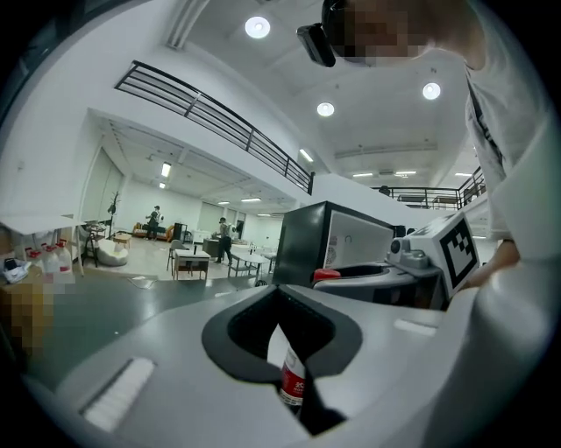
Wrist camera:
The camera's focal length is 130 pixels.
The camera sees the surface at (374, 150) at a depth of 4.83 metres.
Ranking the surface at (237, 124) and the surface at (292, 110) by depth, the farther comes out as the surface at (292, 110).
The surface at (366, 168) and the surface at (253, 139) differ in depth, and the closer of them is the surface at (253, 139).
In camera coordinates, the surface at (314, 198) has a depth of 4.77 metres.
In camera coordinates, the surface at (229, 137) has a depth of 2.51 metres.
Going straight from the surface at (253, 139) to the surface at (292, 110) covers 2.14 metres.
